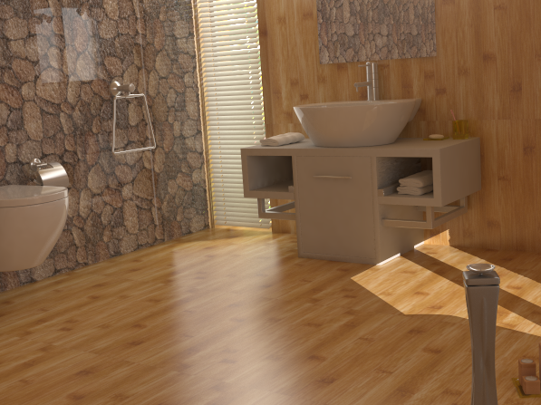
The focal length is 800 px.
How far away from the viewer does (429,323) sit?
3.00 meters

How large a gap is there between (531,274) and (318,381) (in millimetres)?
1480

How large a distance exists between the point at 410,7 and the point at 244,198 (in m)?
1.58

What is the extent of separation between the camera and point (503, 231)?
4.03 m

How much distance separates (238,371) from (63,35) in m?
2.23

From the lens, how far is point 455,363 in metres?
2.59

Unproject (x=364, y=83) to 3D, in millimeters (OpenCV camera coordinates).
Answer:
(490, -617, 4168)

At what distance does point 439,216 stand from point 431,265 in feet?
0.78

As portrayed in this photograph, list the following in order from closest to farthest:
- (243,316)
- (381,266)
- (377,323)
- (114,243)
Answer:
(377,323) → (243,316) → (381,266) → (114,243)

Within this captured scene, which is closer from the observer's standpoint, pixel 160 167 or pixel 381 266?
pixel 381 266

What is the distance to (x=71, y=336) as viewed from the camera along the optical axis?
10.3ft

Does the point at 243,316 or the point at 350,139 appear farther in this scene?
the point at 350,139

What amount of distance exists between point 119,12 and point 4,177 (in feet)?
3.80

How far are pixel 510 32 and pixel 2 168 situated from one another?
2515 mm

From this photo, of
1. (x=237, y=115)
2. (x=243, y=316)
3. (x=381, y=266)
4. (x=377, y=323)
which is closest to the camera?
(x=377, y=323)

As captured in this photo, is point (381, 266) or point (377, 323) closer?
point (377, 323)

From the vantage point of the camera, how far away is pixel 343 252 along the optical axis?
4.01m

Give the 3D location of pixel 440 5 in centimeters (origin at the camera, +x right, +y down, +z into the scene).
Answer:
(86, -99, 402)

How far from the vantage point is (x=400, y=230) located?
4069 mm

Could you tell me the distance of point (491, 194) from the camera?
13.2 feet

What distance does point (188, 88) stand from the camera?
488 cm

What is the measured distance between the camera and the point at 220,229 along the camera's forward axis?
5.07m

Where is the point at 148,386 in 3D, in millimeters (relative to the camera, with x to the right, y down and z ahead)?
(-391, 588, 2579)
